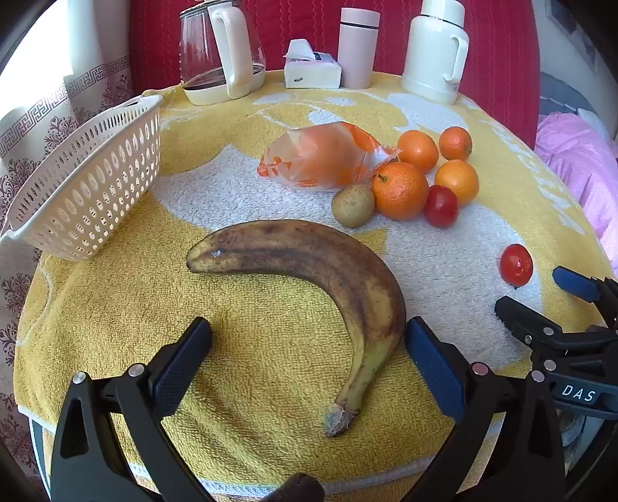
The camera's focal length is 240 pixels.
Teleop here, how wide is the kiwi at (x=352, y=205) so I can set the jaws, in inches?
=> 1.1 in
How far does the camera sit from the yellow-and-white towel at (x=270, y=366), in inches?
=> 4.0 in
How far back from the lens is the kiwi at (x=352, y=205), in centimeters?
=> 13.8 cm
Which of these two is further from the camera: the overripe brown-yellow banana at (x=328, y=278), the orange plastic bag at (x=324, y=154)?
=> the orange plastic bag
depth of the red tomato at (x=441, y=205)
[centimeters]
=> 13.8 cm
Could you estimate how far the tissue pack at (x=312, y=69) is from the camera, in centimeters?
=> 30.4 cm
